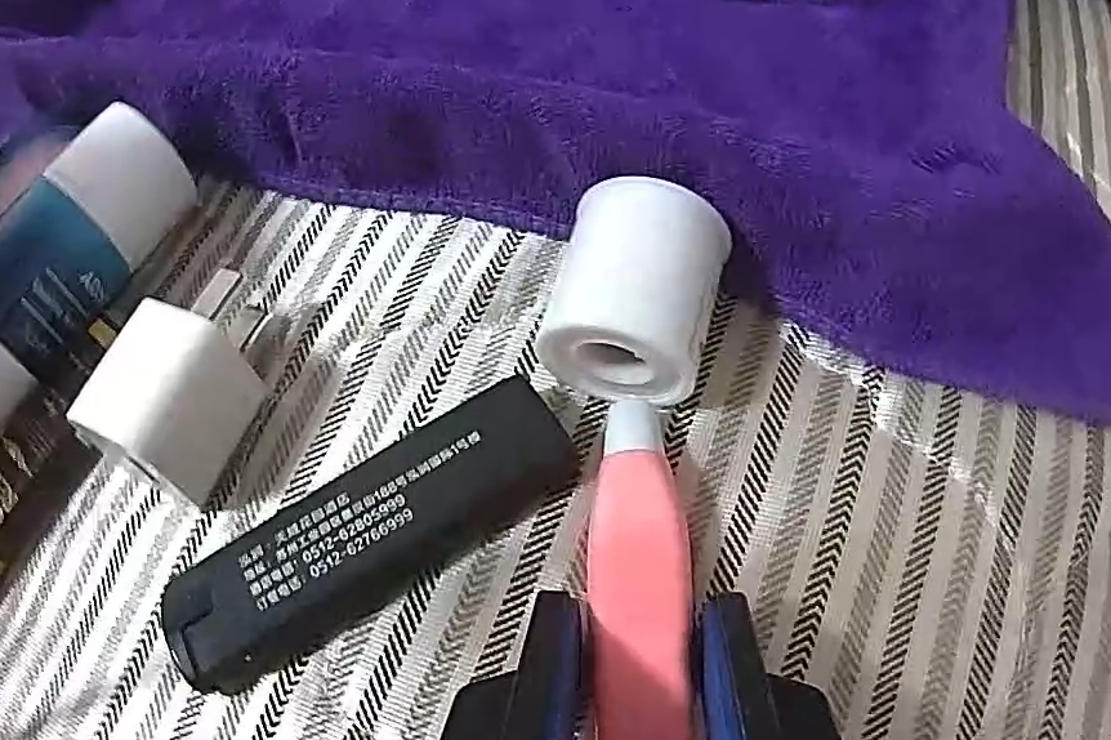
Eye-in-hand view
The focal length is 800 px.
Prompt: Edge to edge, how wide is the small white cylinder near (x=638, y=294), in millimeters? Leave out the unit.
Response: 26

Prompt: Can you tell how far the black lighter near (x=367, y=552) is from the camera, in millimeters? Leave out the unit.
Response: 119

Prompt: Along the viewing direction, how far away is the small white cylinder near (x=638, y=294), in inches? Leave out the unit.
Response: 4.8

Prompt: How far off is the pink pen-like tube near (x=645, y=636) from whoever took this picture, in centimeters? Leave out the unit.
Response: 11.0

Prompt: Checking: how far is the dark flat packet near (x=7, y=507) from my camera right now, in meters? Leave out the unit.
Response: 0.124

